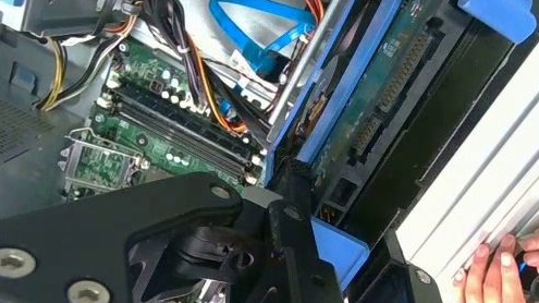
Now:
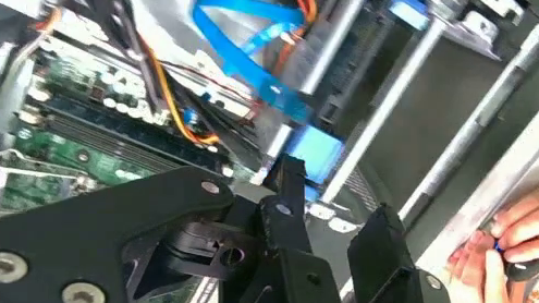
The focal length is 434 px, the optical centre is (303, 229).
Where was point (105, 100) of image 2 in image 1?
[162, 93]
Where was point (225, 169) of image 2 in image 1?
[254, 158]
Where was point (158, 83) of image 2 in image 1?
[199, 75]
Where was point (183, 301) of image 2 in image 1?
hidden
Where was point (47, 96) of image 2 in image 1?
[118, 85]
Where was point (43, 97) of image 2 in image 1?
[115, 86]
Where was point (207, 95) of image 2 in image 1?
[238, 87]
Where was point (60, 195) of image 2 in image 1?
[120, 173]
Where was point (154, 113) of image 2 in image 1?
[196, 103]
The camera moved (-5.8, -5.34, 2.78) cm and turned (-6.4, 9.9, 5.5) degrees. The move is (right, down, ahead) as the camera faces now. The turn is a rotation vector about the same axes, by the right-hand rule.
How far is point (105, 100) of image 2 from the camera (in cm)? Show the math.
Same point in image 1: (162, 93)
Lens distortion: small
Without the rotation = (162, 93) rotated by (6.4, -9.9, -5.5) degrees = (48, 44)
Disparity in x = 48 - 105 = -57 px
Pixels from centre = 48 - 303 = -255 px
Depth = (focal length * move right - pixels from centre * move ahead) / disparity = (434 * (-5.8) - (-255) * 2.78) / (-57) = (-2517.2 - (-708.9)) / (-57) = -1808.3 / (-57) = 31.7 cm
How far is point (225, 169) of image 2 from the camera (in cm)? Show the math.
Same point in image 1: (254, 158)
Lens distortion: small
Without the rotation = (254, 158) rotated by (6.4, -9.9, -5.5) degrees = (164, 113)
Disparity in x = 164 - 225 = -61 px
Pixels from centre = 164 - 303 = -139 px
Depth = (focal length * move right - pixels from centre * move ahead) / disparity = (434 * (-5.8) - (-139) * 2.78) / (-61) = (-2517.2 - (-386.42)) / (-61) = -2130.78 / (-61) = 34.9 cm
